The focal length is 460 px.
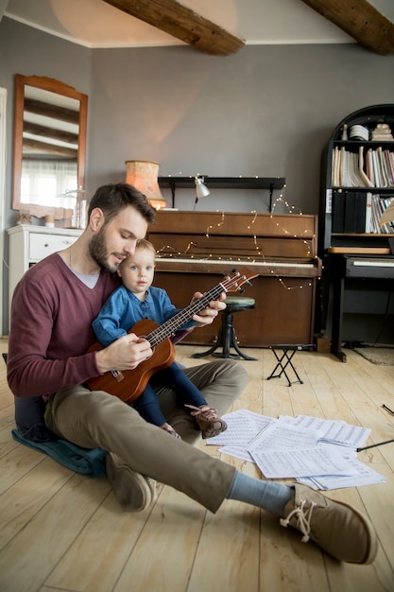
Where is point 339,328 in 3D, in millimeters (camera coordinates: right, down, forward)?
(1100, 251, 3570)

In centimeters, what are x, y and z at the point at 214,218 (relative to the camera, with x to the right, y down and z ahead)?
(14, -63, 380)

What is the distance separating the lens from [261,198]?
13.7 feet

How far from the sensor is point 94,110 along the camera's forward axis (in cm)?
427

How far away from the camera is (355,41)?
3984mm

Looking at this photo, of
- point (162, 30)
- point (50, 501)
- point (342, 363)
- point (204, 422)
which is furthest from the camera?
point (162, 30)

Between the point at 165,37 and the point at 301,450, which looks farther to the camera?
the point at 165,37

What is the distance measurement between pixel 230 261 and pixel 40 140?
196 cm

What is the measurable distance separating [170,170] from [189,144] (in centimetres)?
29

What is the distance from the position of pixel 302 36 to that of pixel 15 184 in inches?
110

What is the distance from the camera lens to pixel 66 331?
1.53 metres

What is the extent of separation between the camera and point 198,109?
13.7 feet

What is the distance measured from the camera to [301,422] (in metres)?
1.97

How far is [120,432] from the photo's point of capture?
1180 mm

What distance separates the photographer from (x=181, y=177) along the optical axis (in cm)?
401

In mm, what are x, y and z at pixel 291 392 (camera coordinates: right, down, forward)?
(509, 522, 2496)

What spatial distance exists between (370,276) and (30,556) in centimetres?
299

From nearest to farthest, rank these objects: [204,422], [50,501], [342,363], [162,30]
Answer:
[50,501] < [204,422] < [342,363] < [162,30]

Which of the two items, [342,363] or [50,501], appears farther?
[342,363]

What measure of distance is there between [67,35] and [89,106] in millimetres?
596

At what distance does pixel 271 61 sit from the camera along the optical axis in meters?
4.12

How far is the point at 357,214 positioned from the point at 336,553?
10.6ft

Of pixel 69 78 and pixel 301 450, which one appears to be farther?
pixel 69 78
